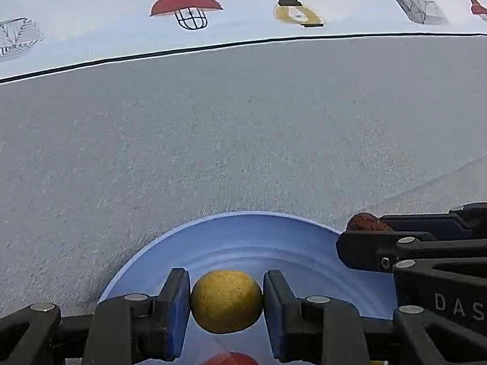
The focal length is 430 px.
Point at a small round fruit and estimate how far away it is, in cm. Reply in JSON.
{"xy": [227, 299], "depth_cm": 13.4}
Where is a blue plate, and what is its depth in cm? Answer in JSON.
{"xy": [249, 242], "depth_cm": 25.5}
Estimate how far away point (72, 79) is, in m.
0.332
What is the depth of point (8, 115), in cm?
29.4
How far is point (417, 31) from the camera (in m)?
0.553
